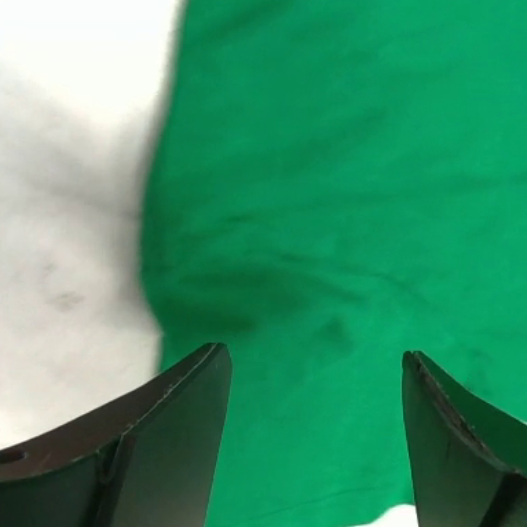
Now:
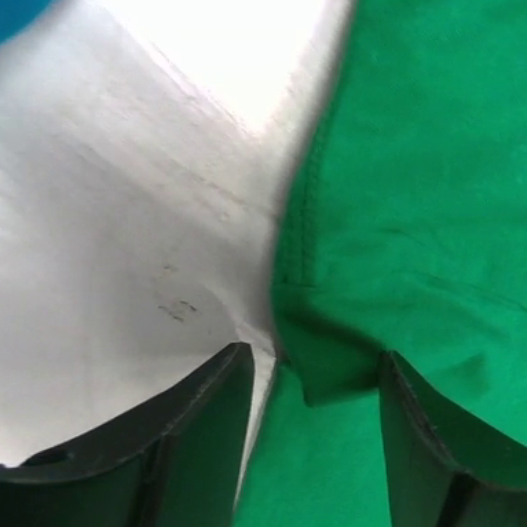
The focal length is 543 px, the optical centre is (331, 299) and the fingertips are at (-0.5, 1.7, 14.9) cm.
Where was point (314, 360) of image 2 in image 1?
[187, 333]
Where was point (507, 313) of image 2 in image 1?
[362, 279]
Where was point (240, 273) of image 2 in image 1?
[111, 265]
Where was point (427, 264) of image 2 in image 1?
[276, 245]
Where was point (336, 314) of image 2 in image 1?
[196, 292]
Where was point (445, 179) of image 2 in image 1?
[276, 173]
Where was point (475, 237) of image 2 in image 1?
[319, 219]
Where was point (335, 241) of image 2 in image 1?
[182, 232]
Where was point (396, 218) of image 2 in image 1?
[237, 208]
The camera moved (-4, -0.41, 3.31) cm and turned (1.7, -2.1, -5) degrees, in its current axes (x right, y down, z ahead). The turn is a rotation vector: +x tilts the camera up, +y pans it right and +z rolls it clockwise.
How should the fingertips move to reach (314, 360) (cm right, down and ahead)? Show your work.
Match in image 1: (187, 333)
Lens distortion: small
Corrected for the turn = (187, 333) rotated by (-1.7, 2.1, 5) degrees = (205, 337)
Parallax in x = 205 - 314 = -109 px
Pixels from centre = 205 - 331 = -126 px
Depth = (focal length * move right - pixels from centre * move ahead) / parallax = (543 * (-4) - (-126) * 3.31) / (-109) = (-2172 - (-417.06)) / (-109) = -1754.94 / (-109) = 16.1 cm
Right of the camera = (x - centre x) * depth / focal length = (314 - 331) * 16.1 / 543 = -0.5 cm
Down from the camera = (y - centre y) * depth / focal length = (360 - 299) * 16.1 / 543 = 1.8 cm
Offset = (right, down, depth) - fingertips = (-0.5, 1.8, 16.1) - (-0.5, 1.7, 14.9) = (0.0, 0.1, 1.2) cm
Would closing now pinch that exact spot? maybe
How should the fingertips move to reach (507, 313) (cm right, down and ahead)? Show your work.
Match in image 1: (362, 279)
Lens distortion: small
Corrected for the turn = (362, 279) rotated by (-1.7, 2.1, 5) degrees = (383, 299)
Parallax in x = 383 - 507 = -124 px
Pixels from centre = 383 - 331 = 52 px
Depth = (focal length * move right - pixels from centre * move ahead) / parallax = (543 * (-4) - 52 * 3.31) / (-124) = (-2172 - 172.12) / (-124) = -2344.12 / (-124) = 18.9 cm
Right of the camera = (x - centre x) * depth / focal length = (507 - 331) * 18.9 / 543 = 6.1 cm
Down from the camera = (y - centre y) * depth / focal length = (313 - 299) * 18.9 / 543 = 0.5 cm
Offset = (right, down, depth) - fingertips = (6.1, 0.5, 18.9) - (-0.5, 1.7, 14.9) = (6.6, -1.2, 4.0) cm
Would closing now pinch that exact spot? no
